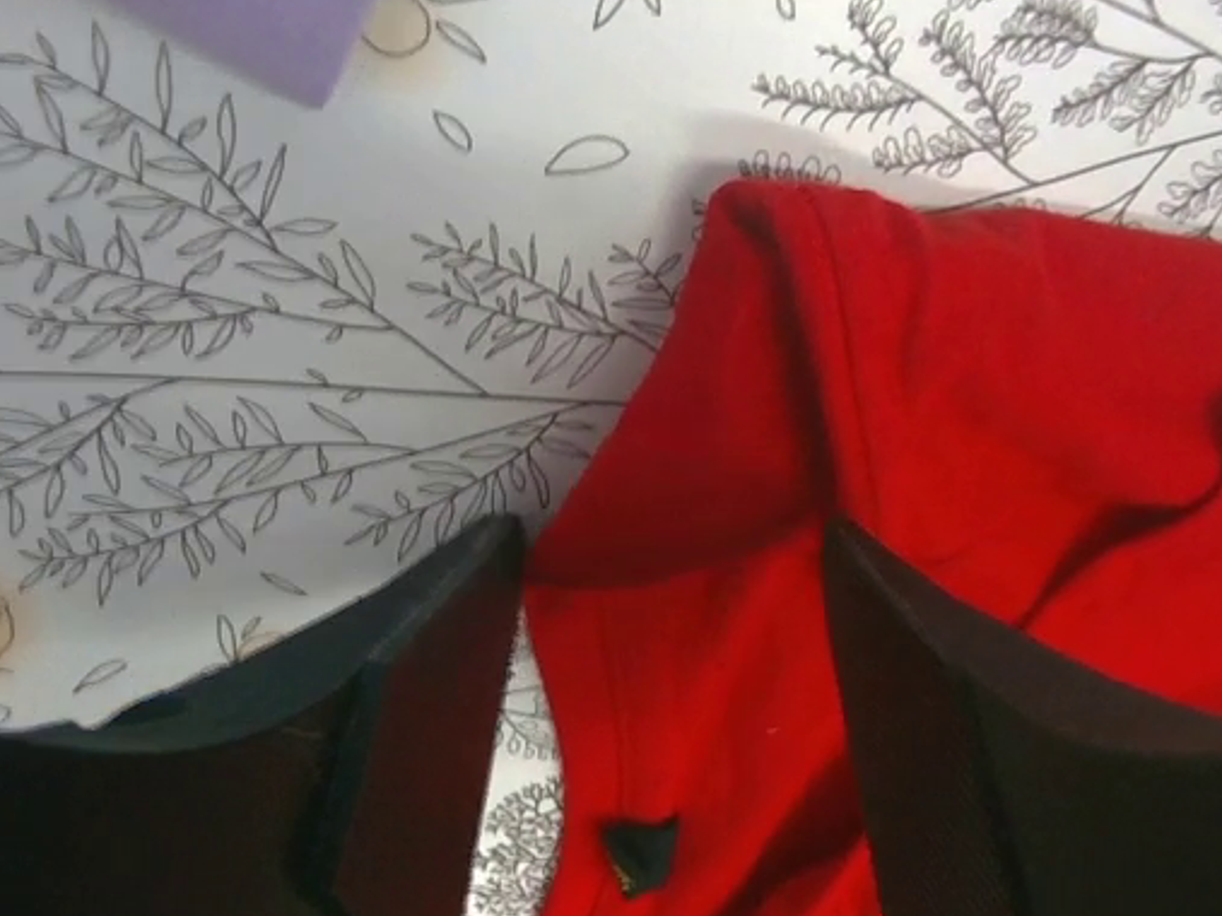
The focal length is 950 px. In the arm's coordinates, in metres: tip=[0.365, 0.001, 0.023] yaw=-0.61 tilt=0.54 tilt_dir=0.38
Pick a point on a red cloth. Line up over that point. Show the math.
Red cloth: at (1162, 449)
Going straight down, the gripper lands at: (661, 535)
Gap right in the image ≈ 0.089 m
Gap up in the image ≈ 0.006 m
Image right, in the arm's axes = (cos(yaw), sin(yaw)) = (cos(-0.61), sin(-0.61)) = (0.820, -0.573)
Image up, in the arm's axes = (-sin(yaw), cos(yaw)) = (0.573, 0.820)
Move = gap right · image right + gap up · image up = 0.089 · (0.820, -0.573) + 0.006 · (0.573, 0.820) = (0.076, -0.046) m
Target = tip + move = (0.365, 0.001) + (0.076, -0.046) = (0.441, -0.045) m
Length of the move = √(0.076² + (-0.046)²) = 0.089 m
Lined up before the move (within 0.02 m)? 0.089 ≥ 0.02, so no
